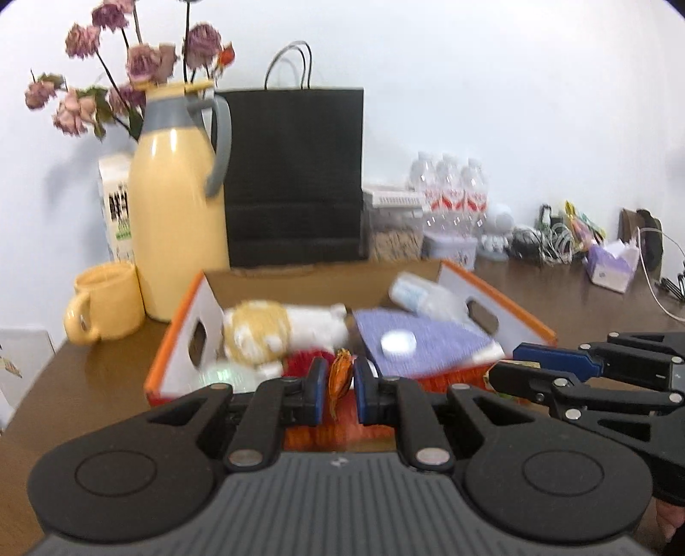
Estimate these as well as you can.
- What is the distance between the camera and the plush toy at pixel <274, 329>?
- Around 261 millimetres.
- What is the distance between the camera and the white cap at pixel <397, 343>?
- Around 267 millimetres.
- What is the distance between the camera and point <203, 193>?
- Around 356 millimetres.
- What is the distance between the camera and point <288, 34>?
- Around 484 millimetres.
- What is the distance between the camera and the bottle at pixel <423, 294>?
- Around 355 millimetres.
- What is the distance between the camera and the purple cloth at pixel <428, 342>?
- Around 269 millimetres.
